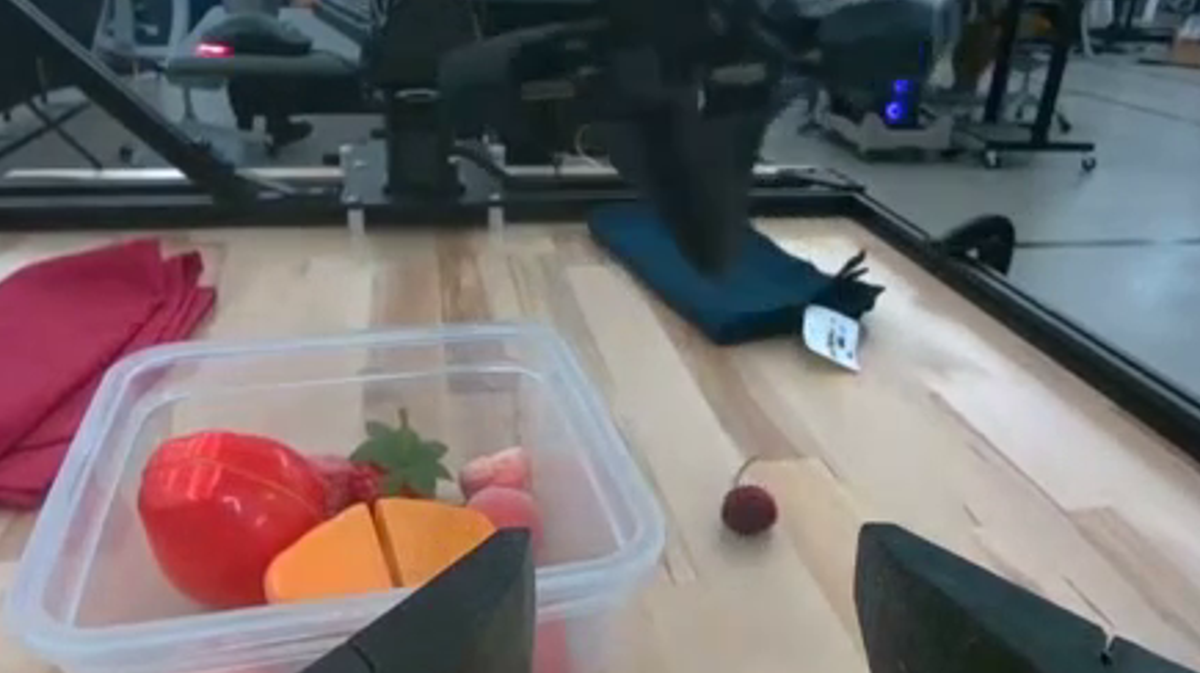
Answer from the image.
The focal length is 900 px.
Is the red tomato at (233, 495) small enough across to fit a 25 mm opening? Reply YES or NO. NO
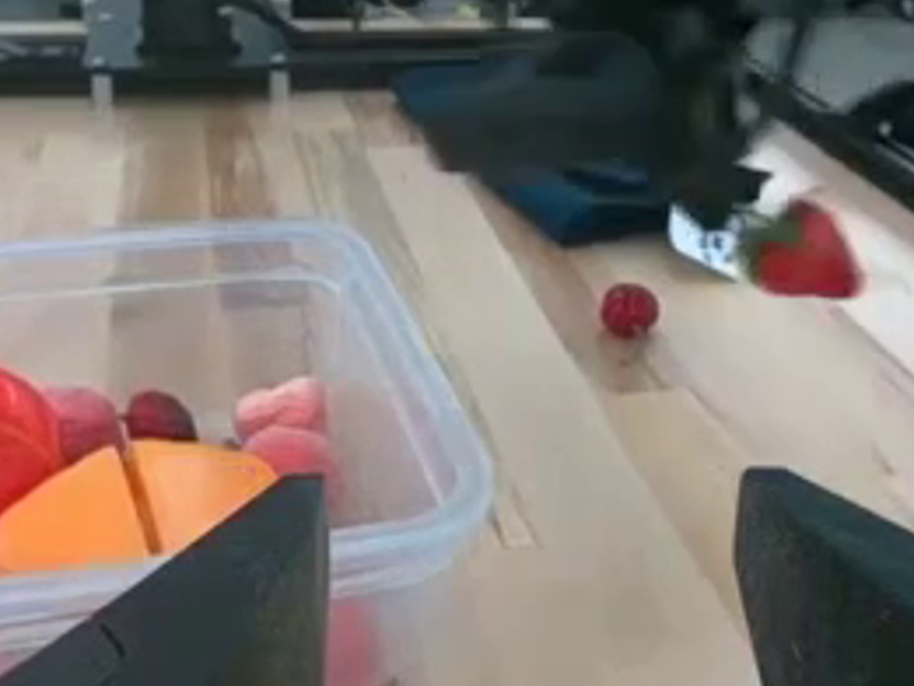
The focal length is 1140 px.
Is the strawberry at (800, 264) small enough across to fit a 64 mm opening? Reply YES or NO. YES
